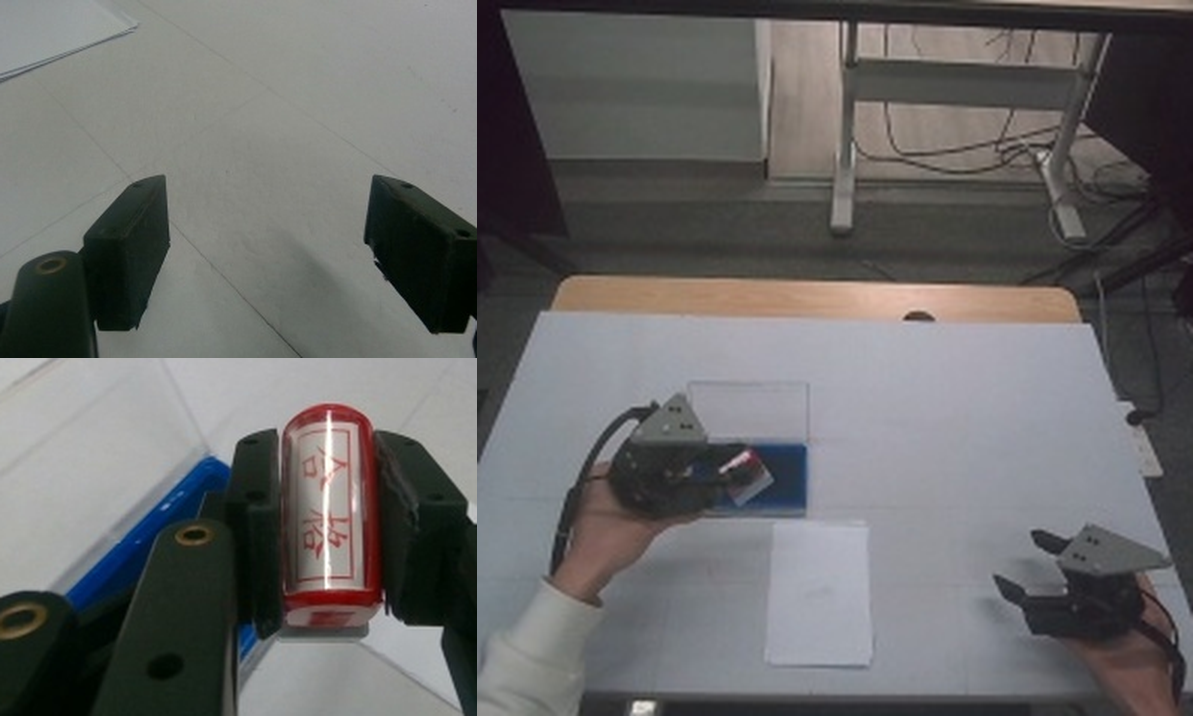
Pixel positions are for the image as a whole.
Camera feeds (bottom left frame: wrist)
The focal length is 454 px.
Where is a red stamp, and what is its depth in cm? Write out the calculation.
Position in the image: (327, 516)
Edge pixels: (327, 404), (332, 627)
Apparent size = √((332 - 327)² + (627 - 404)²) = 223 px
Physical size ≈ 5.2 cm
Distance from the camera = focal length × physical size / apparent size = 454 × 5.2 / 223 = 10.6 cm
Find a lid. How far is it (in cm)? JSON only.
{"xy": [29, 471], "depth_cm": 22.7}
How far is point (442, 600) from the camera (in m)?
0.089
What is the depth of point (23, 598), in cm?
6.5
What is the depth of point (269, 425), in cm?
28.4
